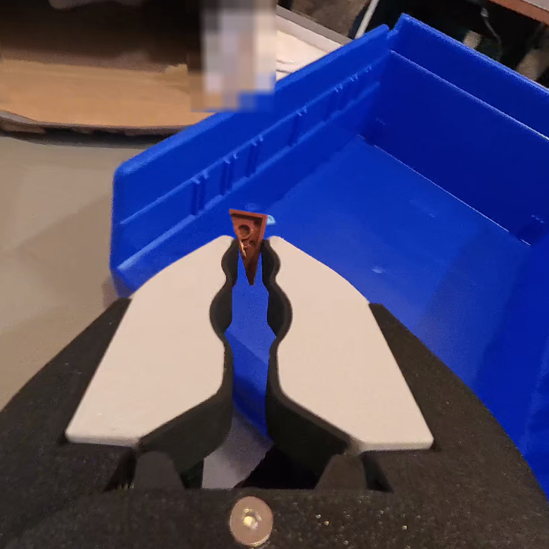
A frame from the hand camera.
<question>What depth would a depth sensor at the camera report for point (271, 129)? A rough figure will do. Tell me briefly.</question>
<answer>Point (271, 129) sits 8 inches from the camera.</answer>
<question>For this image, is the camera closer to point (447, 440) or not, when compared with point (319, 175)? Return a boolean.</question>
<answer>True</answer>
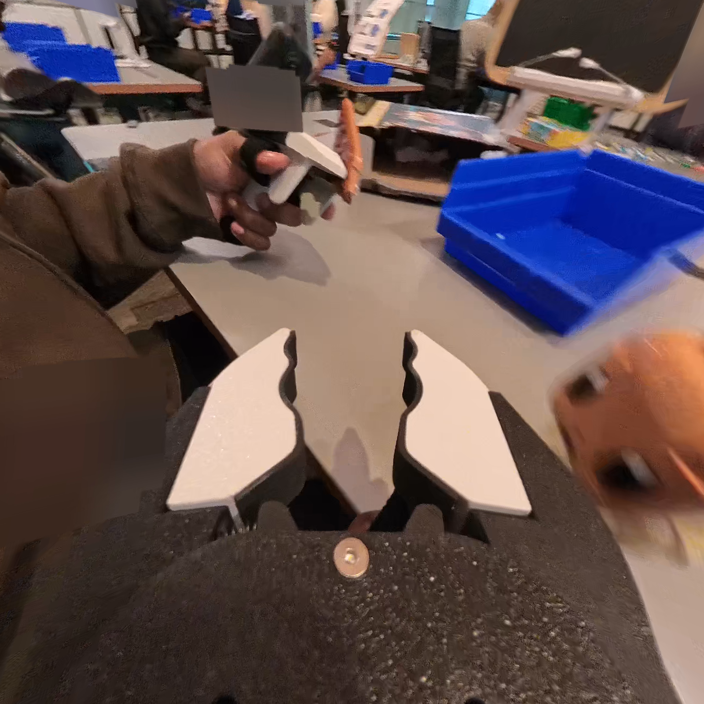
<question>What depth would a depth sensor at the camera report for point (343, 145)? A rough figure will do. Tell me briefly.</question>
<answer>Point (343, 145) sits 10 inches from the camera.</answer>
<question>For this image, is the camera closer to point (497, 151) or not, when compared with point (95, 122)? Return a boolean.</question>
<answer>True</answer>
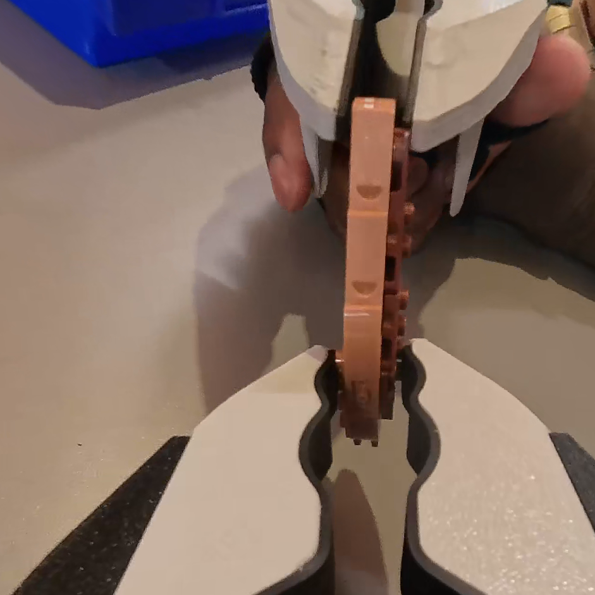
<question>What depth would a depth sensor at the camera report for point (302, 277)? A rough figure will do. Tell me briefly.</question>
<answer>Point (302, 277) sits 9 inches from the camera.</answer>
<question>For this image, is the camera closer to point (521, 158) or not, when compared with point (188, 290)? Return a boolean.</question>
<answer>False</answer>
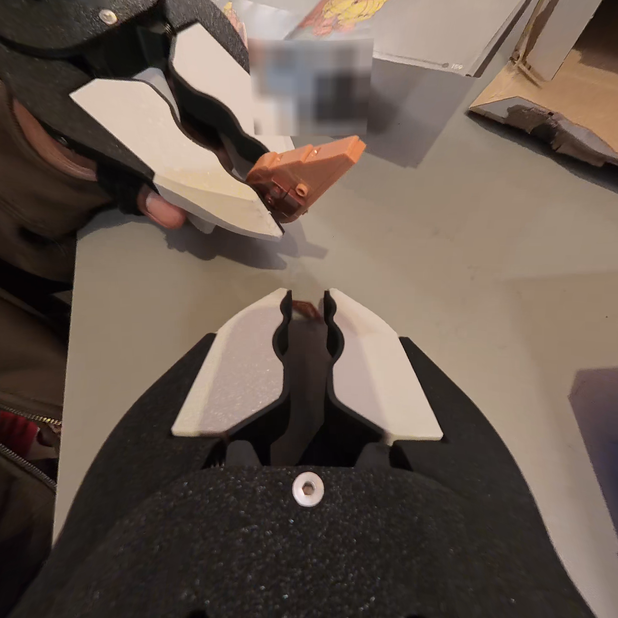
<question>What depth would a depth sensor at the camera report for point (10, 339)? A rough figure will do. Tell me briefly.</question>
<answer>Point (10, 339) sits 8 inches from the camera.</answer>
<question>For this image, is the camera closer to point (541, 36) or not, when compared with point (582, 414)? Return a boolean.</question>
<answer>False</answer>
